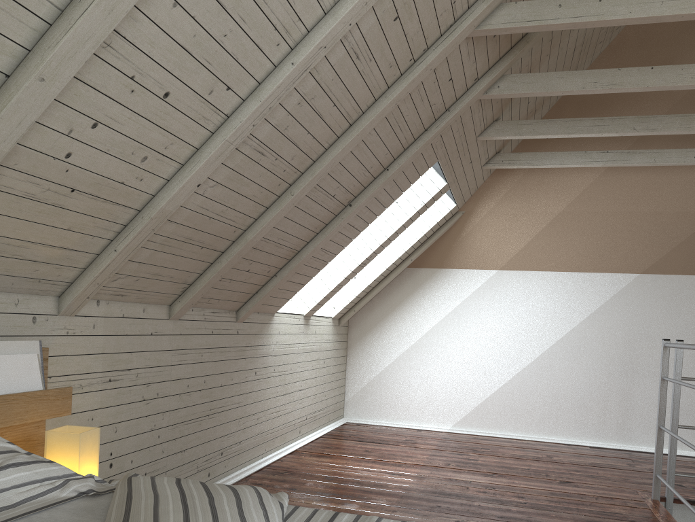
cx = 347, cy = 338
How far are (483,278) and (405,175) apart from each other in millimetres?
1860

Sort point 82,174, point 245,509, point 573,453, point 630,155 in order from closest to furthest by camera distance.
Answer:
point 245,509
point 82,174
point 630,155
point 573,453

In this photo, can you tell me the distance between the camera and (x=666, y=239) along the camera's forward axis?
418 centimetres

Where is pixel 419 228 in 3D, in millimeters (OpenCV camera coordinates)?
(522, -799, 4314)

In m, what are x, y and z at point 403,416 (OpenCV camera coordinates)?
(0.46, 0.64, 4.85)

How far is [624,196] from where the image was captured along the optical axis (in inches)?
160

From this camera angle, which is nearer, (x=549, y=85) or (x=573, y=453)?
(x=549, y=85)

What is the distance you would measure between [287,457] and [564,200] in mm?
2597

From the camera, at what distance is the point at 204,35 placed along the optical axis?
133cm

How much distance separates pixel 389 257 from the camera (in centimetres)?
438

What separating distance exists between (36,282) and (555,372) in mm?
3803

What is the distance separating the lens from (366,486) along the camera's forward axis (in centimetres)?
303

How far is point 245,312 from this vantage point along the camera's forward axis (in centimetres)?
293

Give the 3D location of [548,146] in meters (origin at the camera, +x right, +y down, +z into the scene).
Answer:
(1.34, -1.28, 3.99)

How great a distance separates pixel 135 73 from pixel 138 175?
1.10 feet

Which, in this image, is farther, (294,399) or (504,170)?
(504,170)

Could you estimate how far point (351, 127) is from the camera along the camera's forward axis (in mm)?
2160

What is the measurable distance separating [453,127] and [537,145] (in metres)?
1.37

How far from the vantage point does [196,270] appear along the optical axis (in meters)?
2.27

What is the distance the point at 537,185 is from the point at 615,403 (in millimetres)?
1701

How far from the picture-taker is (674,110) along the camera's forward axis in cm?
368

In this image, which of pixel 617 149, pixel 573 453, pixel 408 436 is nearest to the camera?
pixel 617 149
